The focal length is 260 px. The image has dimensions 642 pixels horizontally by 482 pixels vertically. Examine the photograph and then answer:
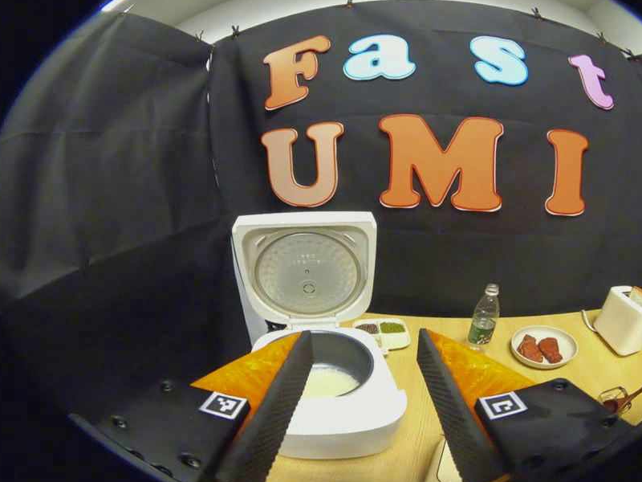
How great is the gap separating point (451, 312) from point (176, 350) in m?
0.988

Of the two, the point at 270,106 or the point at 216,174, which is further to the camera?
the point at 216,174

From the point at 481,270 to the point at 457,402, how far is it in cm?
71.6

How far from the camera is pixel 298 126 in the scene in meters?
0.816

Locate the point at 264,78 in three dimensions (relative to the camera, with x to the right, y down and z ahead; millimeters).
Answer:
(-262, -738, 834)

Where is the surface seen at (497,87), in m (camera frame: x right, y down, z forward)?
(0.474, -0.497, 0.466)

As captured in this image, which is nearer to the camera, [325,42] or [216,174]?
[325,42]

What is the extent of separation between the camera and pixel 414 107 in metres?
0.608

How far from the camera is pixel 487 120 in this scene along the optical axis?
0.512 meters

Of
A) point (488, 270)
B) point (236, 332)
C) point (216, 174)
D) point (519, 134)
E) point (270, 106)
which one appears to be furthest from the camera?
point (236, 332)

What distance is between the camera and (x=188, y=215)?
33.20 inches

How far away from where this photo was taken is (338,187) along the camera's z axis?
2.623 ft

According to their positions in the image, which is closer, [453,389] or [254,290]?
[453,389]

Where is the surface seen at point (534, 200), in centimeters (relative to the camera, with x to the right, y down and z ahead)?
(58.3, -12.6, 51.9)

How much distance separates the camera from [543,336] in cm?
46.5

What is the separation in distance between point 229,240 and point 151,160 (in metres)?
0.524

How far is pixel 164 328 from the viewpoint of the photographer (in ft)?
2.367

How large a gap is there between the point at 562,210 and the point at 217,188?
1236mm

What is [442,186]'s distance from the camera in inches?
24.92

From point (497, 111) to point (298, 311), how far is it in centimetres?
76.9

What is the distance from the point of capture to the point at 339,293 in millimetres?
495

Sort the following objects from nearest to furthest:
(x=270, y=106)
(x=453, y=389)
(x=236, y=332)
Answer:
(x=453, y=389), (x=270, y=106), (x=236, y=332)

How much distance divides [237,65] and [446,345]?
4.313ft
